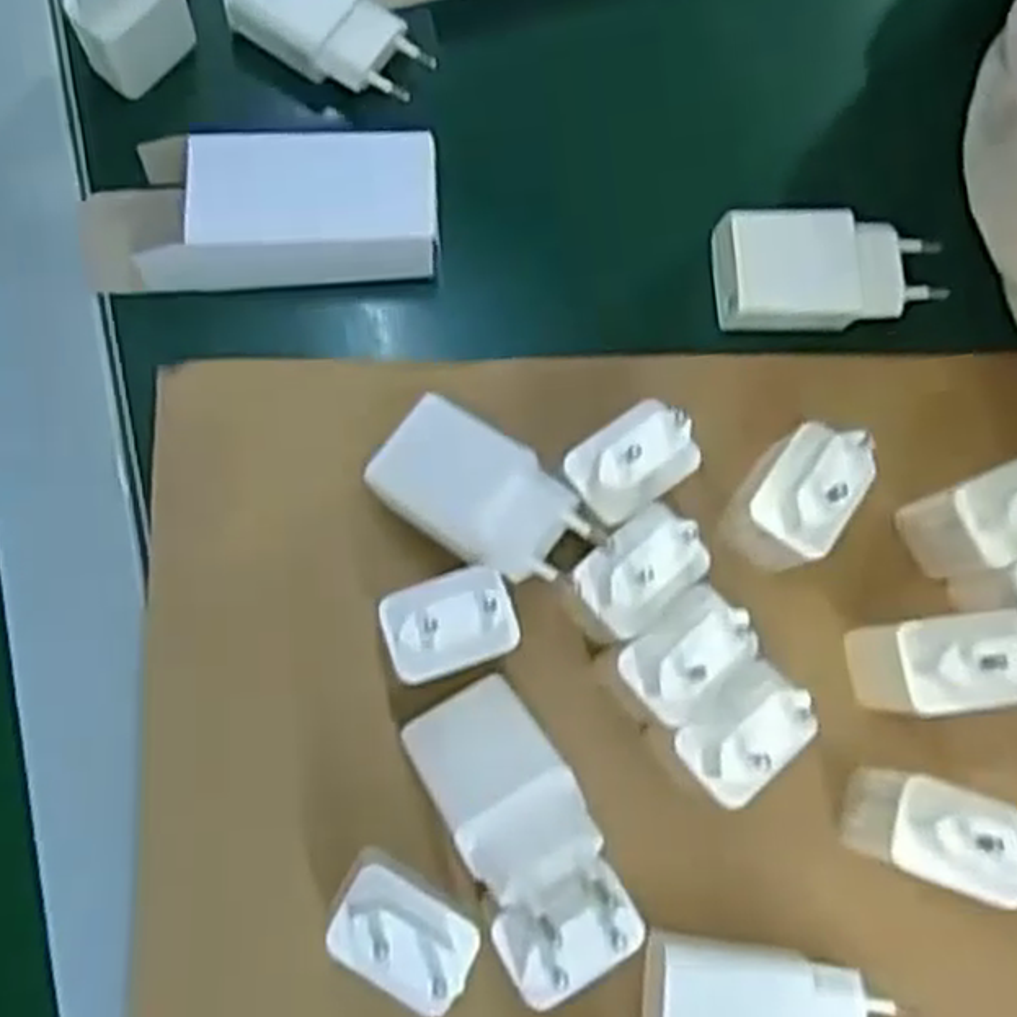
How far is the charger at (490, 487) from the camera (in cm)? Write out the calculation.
Opposite edges: (377, 450), (556, 574)
Physical size ≈ 7.2 cm
Size in the image = √((556 − 377)² + (574 − 450)²) = 218 px
Focal length ≈ 1150 px
Depth = focal length × physical size / size in the image = 1150 × 7.2 / 218 = 38.0 cm
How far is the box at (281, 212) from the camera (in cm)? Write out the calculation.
Opposite edges: (81, 219), (436, 205)
Physical size ≈ 13.1 cm
Size in the image = √((436 − 81)² + (219 − 205)²) = 355 px
Depth = focal length × physical size / size in the image = 1150 × 13.1 / 355 = 42.4 cm
